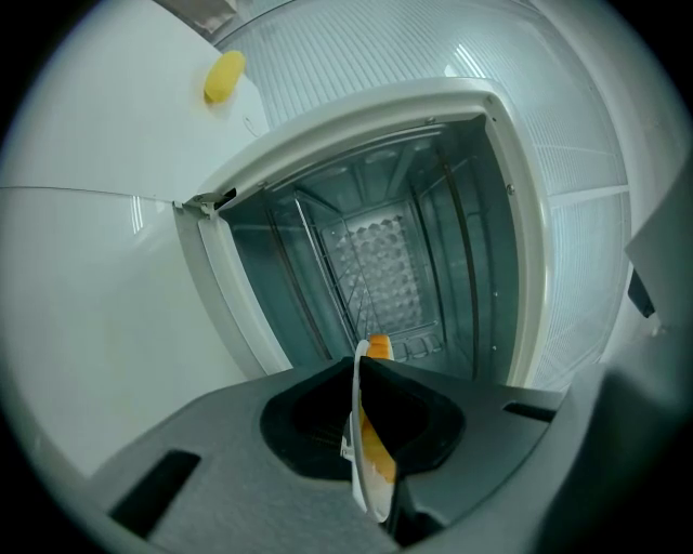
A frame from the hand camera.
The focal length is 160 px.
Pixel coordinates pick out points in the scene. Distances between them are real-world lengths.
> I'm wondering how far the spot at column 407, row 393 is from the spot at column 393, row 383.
0.9 centimetres
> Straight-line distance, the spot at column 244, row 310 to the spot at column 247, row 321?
1.0 centimetres
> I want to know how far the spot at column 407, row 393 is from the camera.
6.0 centimetres
